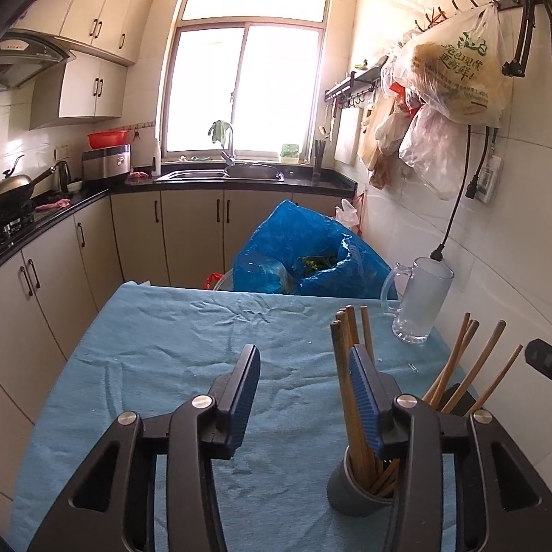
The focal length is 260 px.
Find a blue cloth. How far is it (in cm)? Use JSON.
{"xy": [171, 339], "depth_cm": 39.3}
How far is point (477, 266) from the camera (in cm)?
52.3
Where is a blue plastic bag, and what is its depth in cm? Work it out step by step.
Location: (307, 254)
Edges: (244, 244), (376, 252)
Span in pixels = sqrt((376 - 244)**2 + (252 - 244)**2) = 132 px
True span ~ 38.8 cm
Depth = focal length * true span / span in pixels = 260 * 38.8 / 132 = 76.4 cm
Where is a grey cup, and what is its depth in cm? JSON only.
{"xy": [352, 494], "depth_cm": 16.8}
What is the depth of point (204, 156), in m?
1.71
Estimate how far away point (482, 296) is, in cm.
50.2
